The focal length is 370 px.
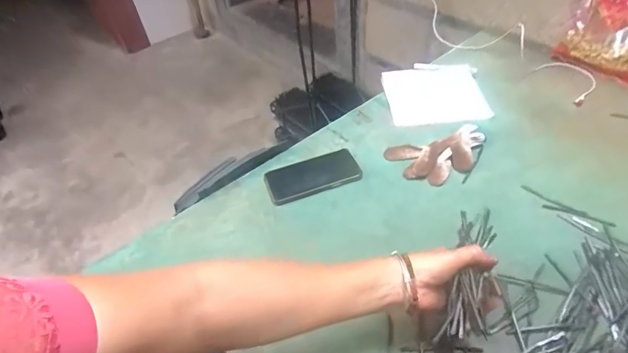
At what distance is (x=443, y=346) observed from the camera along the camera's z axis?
0.460m

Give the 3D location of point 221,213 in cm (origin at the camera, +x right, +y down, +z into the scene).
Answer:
(-15.2, 6.1, 61.3)

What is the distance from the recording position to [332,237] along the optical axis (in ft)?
1.900

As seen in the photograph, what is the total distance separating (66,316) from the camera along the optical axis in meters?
0.205

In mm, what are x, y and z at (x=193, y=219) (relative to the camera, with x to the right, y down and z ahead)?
(-196, 71, 606)

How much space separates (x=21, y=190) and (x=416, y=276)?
1.929 m

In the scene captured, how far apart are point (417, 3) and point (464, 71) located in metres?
0.450

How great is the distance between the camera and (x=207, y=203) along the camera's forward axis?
632mm

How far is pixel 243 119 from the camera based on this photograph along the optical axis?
1.796 metres

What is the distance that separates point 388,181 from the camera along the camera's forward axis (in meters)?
0.647

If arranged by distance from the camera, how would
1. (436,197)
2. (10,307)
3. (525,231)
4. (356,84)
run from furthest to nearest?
(356,84) → (436,197) → (525,231) → (10,307)

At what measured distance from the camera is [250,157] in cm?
68.2

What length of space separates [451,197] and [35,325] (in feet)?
1.834

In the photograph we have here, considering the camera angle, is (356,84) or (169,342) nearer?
(169,342)

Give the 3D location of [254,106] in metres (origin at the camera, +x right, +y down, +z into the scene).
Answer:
(-0.289, -0.340, 1.798)

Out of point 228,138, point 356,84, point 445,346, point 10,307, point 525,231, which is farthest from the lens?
point 228,138

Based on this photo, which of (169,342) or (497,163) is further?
(497,163)

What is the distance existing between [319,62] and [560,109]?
0.946 metres

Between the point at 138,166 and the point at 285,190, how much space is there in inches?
55.98

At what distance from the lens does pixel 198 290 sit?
11.71 inches

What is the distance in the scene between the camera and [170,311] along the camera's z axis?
27.5 cm

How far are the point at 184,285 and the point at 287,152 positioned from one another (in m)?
0.425

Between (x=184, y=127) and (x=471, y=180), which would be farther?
(x=184, y=127)
